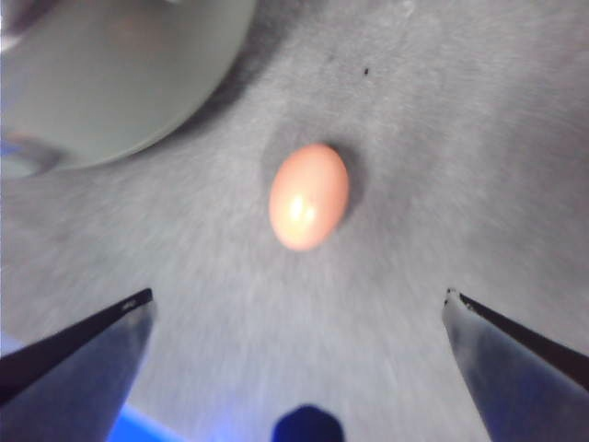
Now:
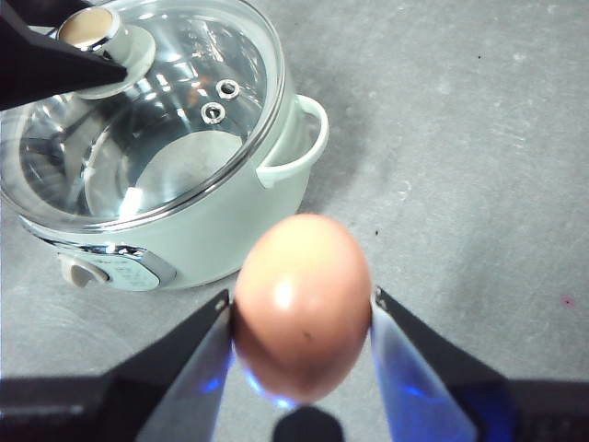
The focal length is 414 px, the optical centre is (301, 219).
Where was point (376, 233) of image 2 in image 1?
[366, 72]
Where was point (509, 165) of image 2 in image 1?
out of view
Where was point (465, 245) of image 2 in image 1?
[496, 87]
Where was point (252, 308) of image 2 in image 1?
moved
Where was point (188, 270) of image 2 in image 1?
[79, 146]
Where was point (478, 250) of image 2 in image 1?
[514, 93]
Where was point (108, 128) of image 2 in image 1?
out of view
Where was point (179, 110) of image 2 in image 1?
out of view
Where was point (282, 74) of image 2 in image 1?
out of view
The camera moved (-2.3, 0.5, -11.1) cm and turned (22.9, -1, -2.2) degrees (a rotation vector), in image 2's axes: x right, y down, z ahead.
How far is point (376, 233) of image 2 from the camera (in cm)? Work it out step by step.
Match in image 1: (366, 72)
Lens distortion: small
Corrected for the turn = (366, 72) rotated by (-22.9, 1, 2.2) degrees = (372, 246)
Parallax in y = 246 − 233 = 13 px
Pixels from centre = 246 − 219 = 27 px
Depth = (focal length × move down − pixels from centre × move ahead) / parallax = (414 × 0.5 − 27 × (-11.1)) / 13 = (207 − (-299.7)) / 13 = 506.7 / 13 = 39.0 cm
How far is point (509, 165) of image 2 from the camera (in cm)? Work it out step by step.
Match in image 1: out of view, so can't triangulate
Estimated depth ≈ 39.3 cm
